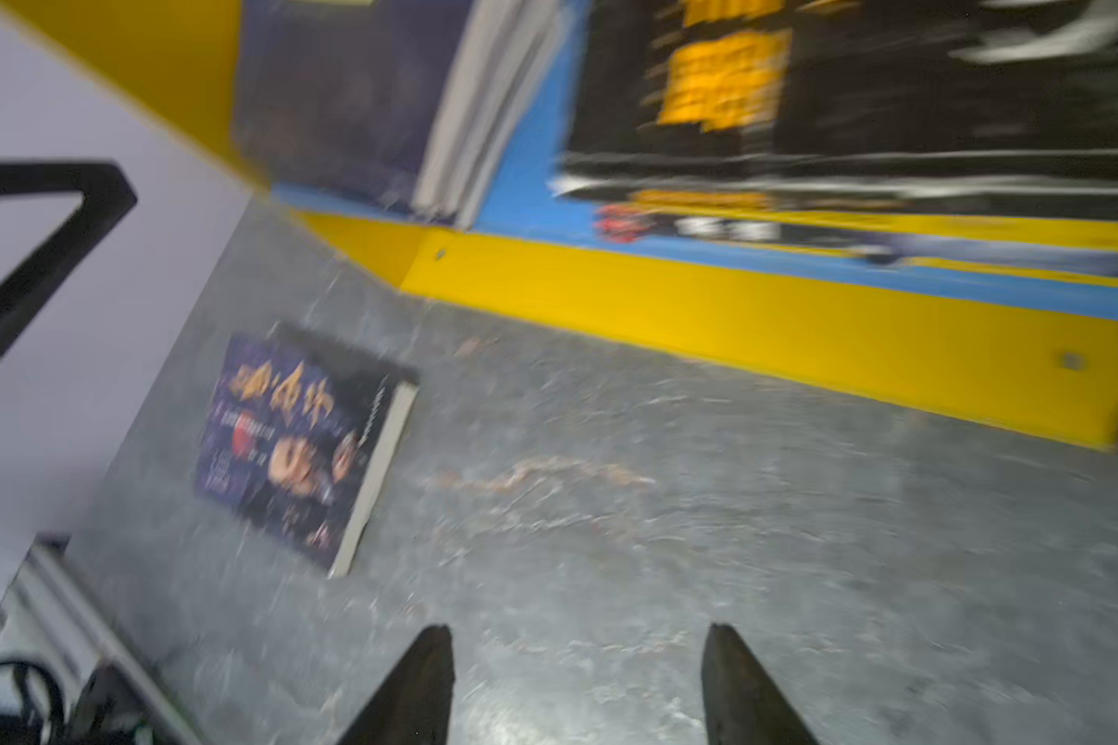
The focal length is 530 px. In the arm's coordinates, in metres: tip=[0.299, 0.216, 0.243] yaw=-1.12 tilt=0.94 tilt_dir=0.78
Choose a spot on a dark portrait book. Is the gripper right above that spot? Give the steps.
Dark portrait book: at (310, 407)
Where the gripper would land: (739, 617)
Offset right in the image: about -0.340 m
Offset up in the image: about 0.154 m
Image right, in the arm's axes = (cos(yaw), sin(yaw)) = (cos(-1.12), sin(-1.12)) = (0.436, -0.900)
Image up, in the arm's axes = (-sin(yaw), cos(yaw)) = (0.900, 0.436)
Move = offset right * image right + offset up * image up = -0.340 * (0.436, -0.900) + 0.154 * (0.900, 0.436) = (-0.010, 0.373) m
Target = tip + move = (0.299, 0.216) + (-0.010, 0.373) = (0.289, 0.589) m
Distance to move = sqrt((-0.010)^2 + 0.373^2) = 0.373 m
Lined up (within 0.02 m)? 0.373 >= 0.02, so no
